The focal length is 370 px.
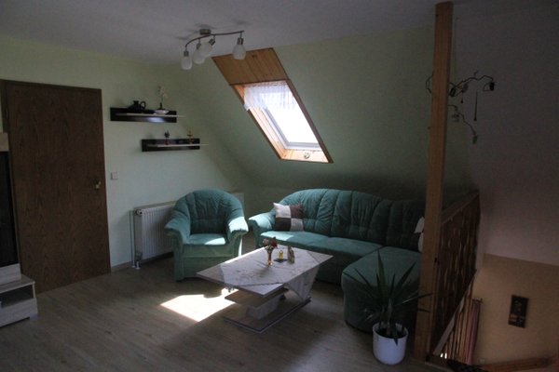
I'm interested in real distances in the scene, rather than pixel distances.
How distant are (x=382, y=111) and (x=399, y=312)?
194 centimetres

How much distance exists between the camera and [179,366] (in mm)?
2598

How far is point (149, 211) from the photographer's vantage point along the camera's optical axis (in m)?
4.39

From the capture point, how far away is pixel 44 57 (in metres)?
3.52

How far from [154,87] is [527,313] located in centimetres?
547

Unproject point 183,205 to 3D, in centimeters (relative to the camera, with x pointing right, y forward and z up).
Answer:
(-117, 445, -24)

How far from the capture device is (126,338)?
2936mm

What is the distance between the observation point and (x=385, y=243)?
4215 mm

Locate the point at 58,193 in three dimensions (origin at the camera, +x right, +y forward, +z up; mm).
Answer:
(-2245, 3734, -80)

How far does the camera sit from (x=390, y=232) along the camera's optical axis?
416cm

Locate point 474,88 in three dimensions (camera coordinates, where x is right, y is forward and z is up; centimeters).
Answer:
(160, 302, 80)

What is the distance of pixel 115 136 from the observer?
4.16m

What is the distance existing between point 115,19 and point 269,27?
1116mm

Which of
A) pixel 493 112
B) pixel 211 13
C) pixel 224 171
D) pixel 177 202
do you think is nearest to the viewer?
pixel 211 13

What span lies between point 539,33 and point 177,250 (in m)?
3.67

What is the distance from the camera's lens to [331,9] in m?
2.38

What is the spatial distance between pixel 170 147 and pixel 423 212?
10.3ft

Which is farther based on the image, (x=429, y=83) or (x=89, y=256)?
(x=89, y=256)

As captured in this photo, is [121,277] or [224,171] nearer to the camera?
[121,277]

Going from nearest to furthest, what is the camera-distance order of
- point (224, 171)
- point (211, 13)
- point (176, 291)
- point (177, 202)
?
point (211, 13)
point (176, 291)
point (177, 202)
point (224, 171)

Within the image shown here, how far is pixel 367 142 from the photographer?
418cm

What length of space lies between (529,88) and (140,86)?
12.8 feet

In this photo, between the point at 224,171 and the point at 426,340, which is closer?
the point at 426,340
